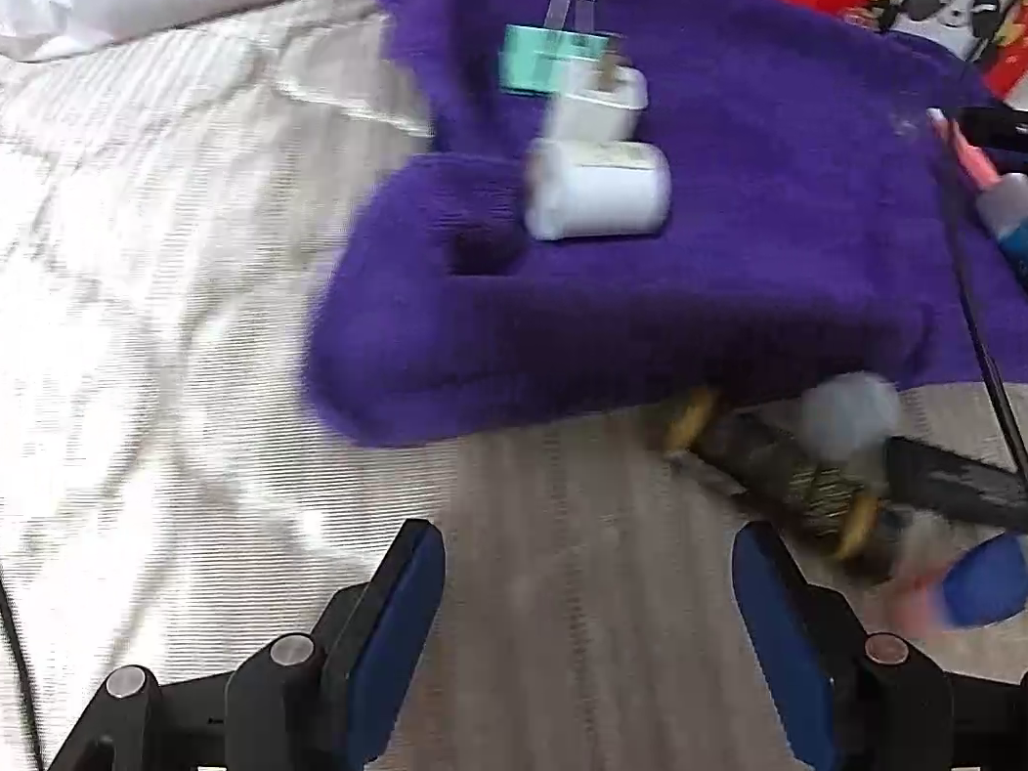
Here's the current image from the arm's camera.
1. The white cylinder near (584, 187) — how wide is it in reality? Reply in plain English.
roughly 2.7 cm
2. How long is the white cylinder near (584, 187)? Reply in plain English.
Maybe 4.1 cm.
3. Please report the distance between the lens and the green binder clip. Reply in plain English.
Depth: 20.1 cm.
4. From where this photo was taken, how far away is the white cylinder near (584, 187)? Reply in plain English.
15.8 cm from the camera.
